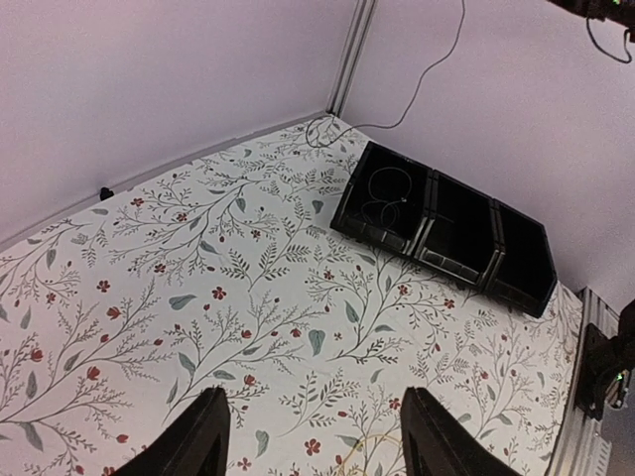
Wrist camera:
[request] Is the surface at <470, 309> or the surface at <522, 152> the nearer one?
[reply] the surface at <470, 309>
[request] The surface at <521, 113> and the surface at <507, 356>: which of them is farther from the lens?
[reply] the surface at <521, 113>
[request] How much more distant from the viewpoint is the surface at <182, 251> than the surface at <209, 324>? Roughly is fine.
[reply] about 0.06 meters
[request] The surface at <403, 378> closer than 0.2 meters to the lens? Write 1 for yes and 0 for no.
[reply] 0
[request] Calculate the distance from the surface at <522, 152> to the surface at <470, 309>. Roughly is fine.
[reply] about 0.35 meters
[request] how far is it the surface at <521, 113> to the surface at <182, 251>
Roughly is fine.
[reply] about 0.63 meters
